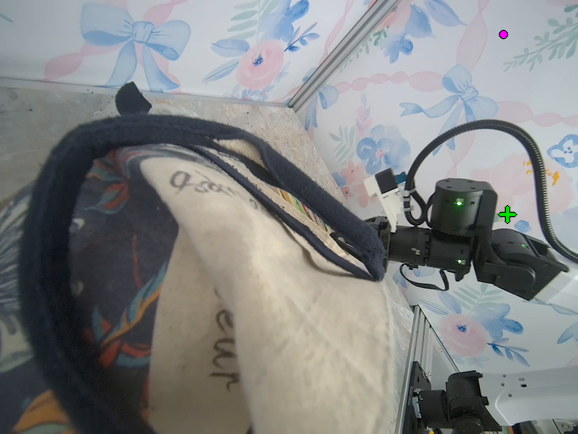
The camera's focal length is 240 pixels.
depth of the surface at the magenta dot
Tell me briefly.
20.5 inches or so.
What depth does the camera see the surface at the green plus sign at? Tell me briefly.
Looks like 23.2 inches.
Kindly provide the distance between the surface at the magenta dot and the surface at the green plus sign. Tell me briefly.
Estimated: 14.7 inches.
